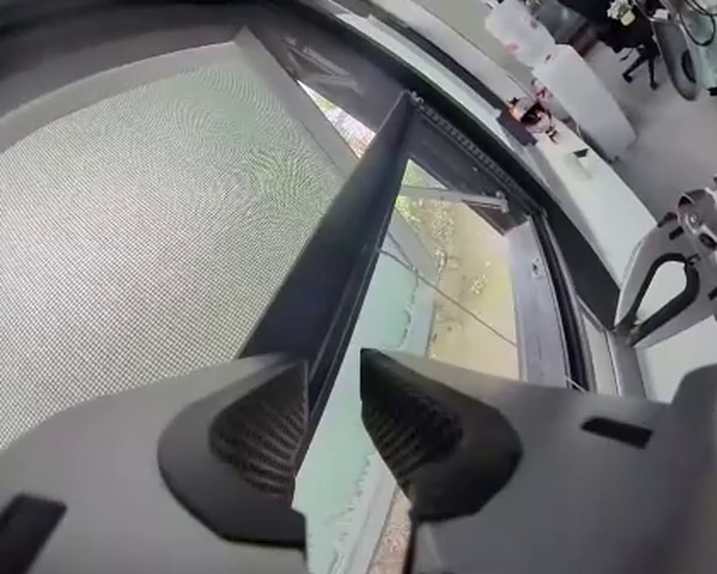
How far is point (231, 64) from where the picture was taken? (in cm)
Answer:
Around 34.1 centimetres.
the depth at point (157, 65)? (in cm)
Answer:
Looks like 22.7 centimetres.
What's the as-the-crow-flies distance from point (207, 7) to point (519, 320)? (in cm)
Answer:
Estimated: 77.9 centimetres.
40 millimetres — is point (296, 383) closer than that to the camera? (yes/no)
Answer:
No
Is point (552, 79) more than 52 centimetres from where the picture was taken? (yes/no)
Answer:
Yes
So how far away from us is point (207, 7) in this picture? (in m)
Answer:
Roughly 0.213 metres from the viewpoint.
